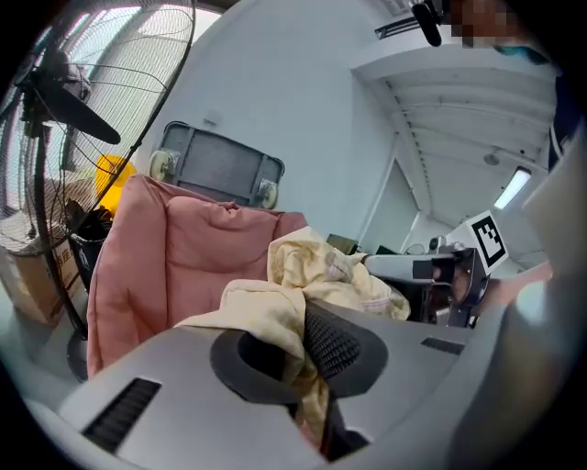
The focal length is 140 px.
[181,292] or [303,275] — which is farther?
[181,292]

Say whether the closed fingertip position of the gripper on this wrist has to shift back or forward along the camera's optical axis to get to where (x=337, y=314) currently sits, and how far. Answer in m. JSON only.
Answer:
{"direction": "back", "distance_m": 0.030}

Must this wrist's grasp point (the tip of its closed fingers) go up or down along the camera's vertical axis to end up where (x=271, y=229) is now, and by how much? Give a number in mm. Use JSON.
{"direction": "up", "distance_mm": 67}

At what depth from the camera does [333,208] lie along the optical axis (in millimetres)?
1437

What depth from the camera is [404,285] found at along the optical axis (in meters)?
0.115

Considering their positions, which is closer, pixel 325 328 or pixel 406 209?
pixel 325 328

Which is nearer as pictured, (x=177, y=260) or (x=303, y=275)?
(x=303, y=275)

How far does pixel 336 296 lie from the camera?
0.112 metres

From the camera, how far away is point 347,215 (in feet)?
5.239

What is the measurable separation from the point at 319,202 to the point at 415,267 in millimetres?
1247

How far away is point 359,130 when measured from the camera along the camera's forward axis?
1.190 metres

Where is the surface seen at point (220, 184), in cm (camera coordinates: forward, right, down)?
(64.8, -37.6, -25.6)

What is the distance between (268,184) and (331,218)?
92.4 centimetres

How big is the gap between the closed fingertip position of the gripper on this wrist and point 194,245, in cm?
36.6

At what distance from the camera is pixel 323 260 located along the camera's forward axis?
123 millimetres

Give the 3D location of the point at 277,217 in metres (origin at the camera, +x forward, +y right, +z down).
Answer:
(0.561, -0.065, -0.067)

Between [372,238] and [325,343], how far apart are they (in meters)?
2.663

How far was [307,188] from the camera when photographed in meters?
1.176

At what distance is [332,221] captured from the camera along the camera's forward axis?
1505mm

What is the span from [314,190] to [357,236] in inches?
43.56

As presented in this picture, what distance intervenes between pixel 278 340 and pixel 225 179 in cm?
75.8

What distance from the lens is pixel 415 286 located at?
11.0cm

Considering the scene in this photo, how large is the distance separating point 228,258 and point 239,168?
512 mm

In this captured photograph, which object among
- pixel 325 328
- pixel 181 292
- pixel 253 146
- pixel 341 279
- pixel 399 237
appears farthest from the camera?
pixel 399 237

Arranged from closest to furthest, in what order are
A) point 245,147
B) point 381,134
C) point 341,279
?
point 341,279 → point 245,147 → point 381,134

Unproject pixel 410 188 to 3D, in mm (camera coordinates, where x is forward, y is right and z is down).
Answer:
(2607, 2757, -1054)

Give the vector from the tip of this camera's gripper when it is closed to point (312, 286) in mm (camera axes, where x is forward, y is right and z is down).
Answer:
(4, 8, -7)
